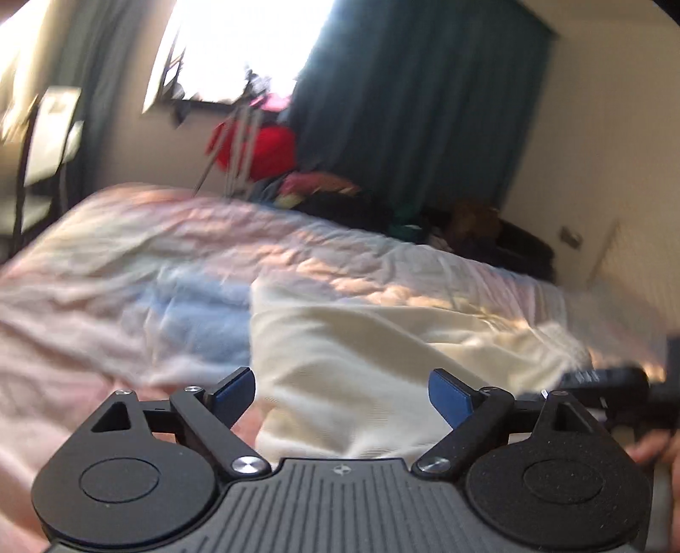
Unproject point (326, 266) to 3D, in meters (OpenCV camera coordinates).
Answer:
(-0.033, -0.057, 0.585)

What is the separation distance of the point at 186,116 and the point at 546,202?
220.0cm

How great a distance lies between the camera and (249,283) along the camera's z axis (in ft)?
1.485

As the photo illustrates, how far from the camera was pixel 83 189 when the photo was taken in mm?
1272

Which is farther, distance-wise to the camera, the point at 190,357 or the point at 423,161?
the point at 423,161

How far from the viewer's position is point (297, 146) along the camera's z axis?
1.505 meters

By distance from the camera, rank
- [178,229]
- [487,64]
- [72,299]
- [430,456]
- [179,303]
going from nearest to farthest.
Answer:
[430,456] < [72,299] < [179,303] < [178,229] < [487,64]

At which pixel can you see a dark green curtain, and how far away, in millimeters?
(417, 106), 1554 millimeters

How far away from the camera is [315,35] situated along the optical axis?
124.7cm

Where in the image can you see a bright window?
(247,47)

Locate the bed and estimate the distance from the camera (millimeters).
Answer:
(128, 255), 381 millimeters

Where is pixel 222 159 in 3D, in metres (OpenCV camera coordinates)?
(-0.518, -0.587, 1.190)

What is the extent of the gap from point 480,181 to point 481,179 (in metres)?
0.019

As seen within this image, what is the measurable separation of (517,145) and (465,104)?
1.701 feet

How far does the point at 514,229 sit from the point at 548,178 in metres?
0.441

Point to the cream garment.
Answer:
[361, 340]

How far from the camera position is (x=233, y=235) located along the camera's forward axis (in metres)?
0.560

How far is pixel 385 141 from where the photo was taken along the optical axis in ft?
5.352

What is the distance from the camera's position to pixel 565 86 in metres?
1.398

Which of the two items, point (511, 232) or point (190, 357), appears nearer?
point (190, 357)

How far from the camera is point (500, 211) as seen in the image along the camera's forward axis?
2042mm
